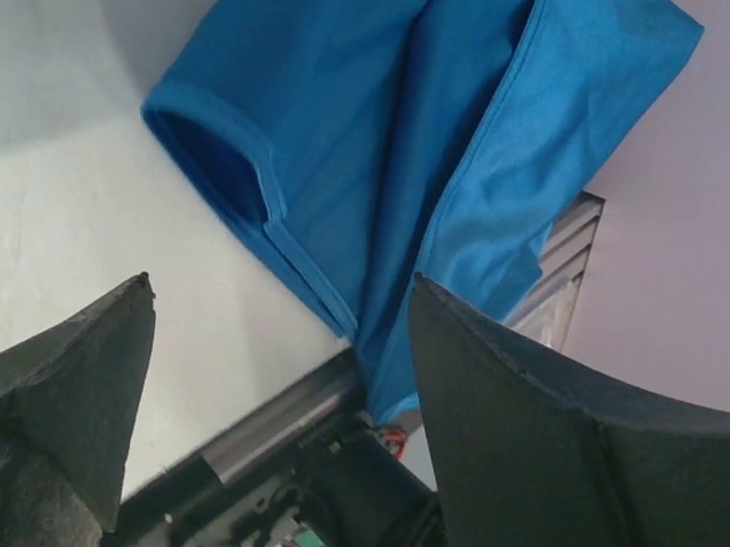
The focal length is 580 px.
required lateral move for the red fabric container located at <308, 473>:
red fabric container not visible
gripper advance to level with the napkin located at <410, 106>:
0.123 metres
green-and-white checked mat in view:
no
